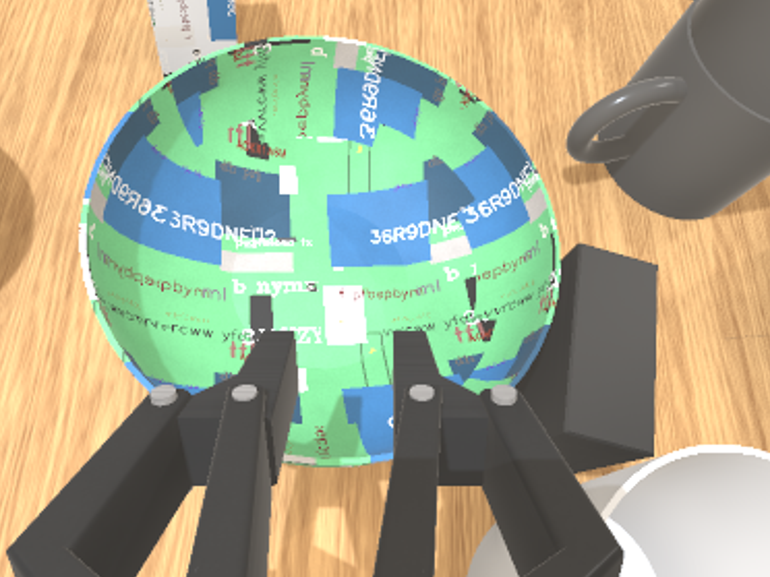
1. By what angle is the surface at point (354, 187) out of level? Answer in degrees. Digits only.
29
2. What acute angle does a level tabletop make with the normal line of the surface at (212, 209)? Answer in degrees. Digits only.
56
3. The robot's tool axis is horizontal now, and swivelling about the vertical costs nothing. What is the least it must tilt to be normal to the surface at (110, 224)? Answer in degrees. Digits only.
15
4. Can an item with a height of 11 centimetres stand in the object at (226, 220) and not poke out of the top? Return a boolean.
false
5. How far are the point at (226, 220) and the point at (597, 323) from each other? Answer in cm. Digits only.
14
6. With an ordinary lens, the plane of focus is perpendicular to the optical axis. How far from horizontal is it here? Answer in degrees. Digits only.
25
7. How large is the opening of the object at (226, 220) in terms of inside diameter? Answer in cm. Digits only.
15
